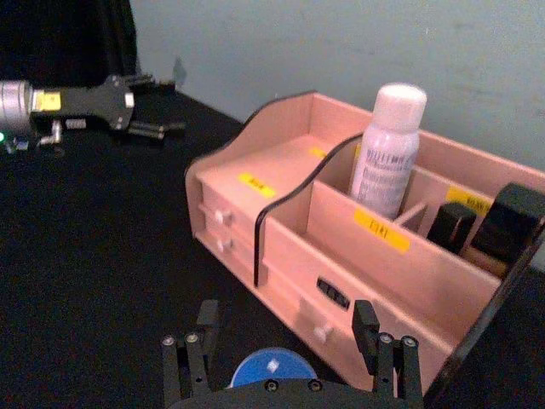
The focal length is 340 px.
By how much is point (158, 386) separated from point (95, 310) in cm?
10.1

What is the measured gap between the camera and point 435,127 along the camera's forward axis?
1.339 ft

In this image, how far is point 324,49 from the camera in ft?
1.59

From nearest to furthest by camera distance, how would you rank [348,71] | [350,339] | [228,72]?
[350,339] < [348,71] < [228,72]

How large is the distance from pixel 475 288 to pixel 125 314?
0.28 metres

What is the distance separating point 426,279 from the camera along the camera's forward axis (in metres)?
0.25

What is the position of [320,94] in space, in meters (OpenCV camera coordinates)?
(0.078, -0.171, 0.518)

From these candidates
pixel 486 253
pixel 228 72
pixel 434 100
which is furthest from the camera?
pixel 228 72

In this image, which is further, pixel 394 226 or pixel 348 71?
pixel 348 71

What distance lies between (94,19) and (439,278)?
0.95 metres

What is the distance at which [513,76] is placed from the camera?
0.33 metres

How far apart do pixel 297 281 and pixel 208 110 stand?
554mm

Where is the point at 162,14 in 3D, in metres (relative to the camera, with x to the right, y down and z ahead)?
(-0.249, -0.440, 0.767)

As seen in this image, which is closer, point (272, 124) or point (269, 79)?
point (272, 124)

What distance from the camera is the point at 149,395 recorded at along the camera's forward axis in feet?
0.81

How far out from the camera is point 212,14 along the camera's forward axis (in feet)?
2.09

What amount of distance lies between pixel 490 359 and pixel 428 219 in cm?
12.6

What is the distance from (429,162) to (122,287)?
32.7 cm

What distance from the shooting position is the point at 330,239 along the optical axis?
0.31 metres

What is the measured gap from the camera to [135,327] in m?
0.29

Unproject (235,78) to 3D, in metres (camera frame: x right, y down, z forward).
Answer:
(-0.069, -0.248, 0.660)

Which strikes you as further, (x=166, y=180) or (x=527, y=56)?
(x=166, y=180)

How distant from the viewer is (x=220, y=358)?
0.891 ft
